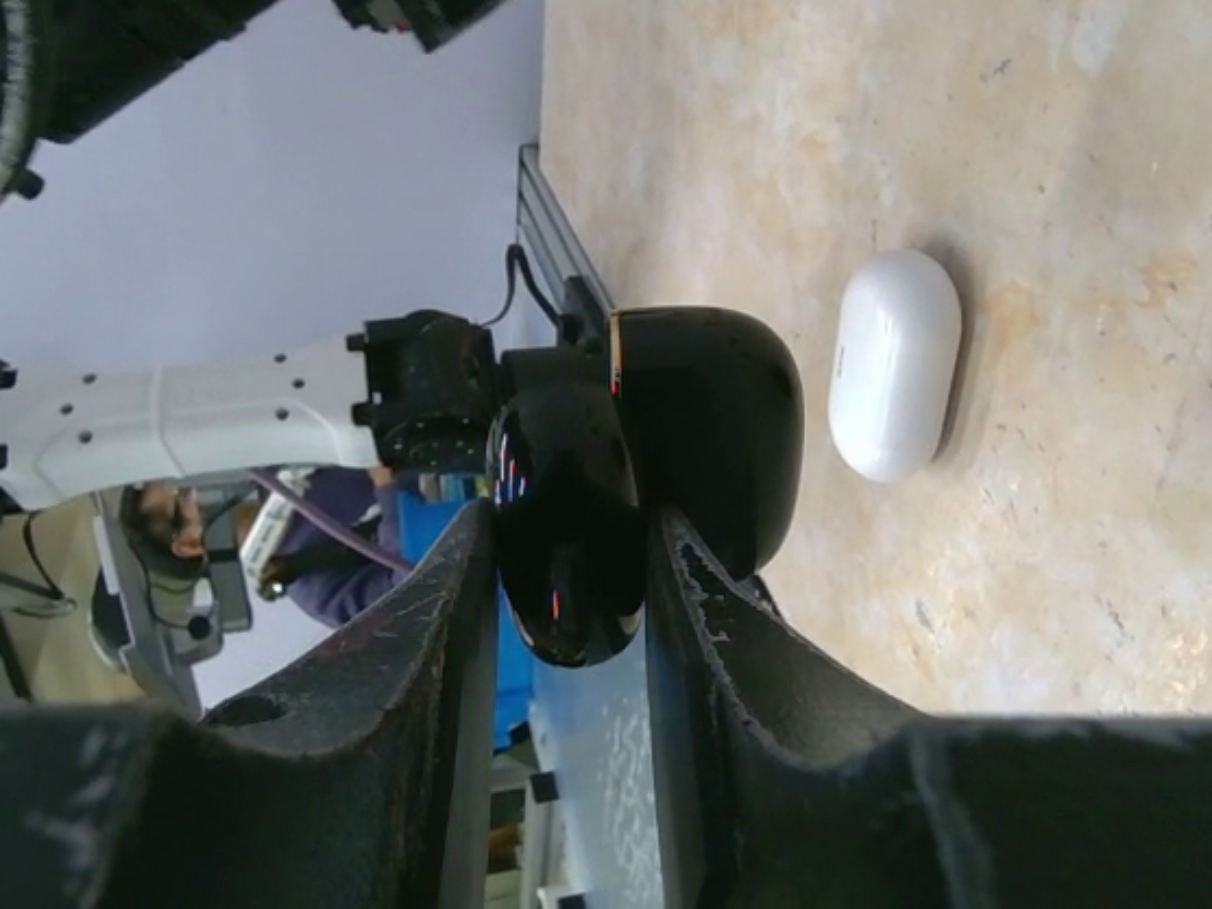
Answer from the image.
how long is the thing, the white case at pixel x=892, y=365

65 mm

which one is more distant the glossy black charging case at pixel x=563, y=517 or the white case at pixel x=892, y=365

The white case

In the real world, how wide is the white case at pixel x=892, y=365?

35 mm

